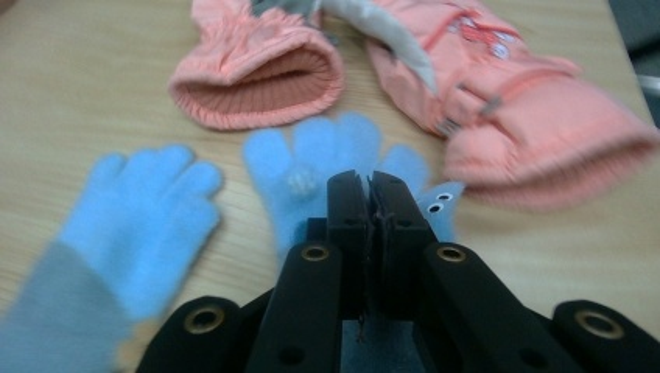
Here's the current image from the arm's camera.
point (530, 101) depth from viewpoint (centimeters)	15
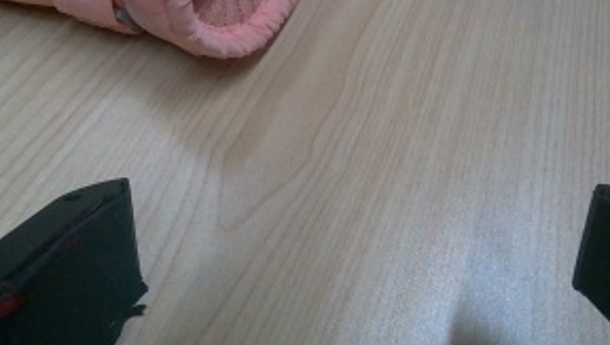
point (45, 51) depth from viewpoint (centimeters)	16
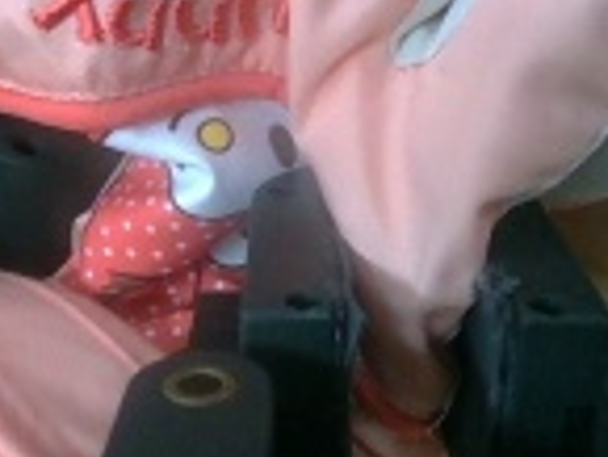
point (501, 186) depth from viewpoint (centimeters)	8
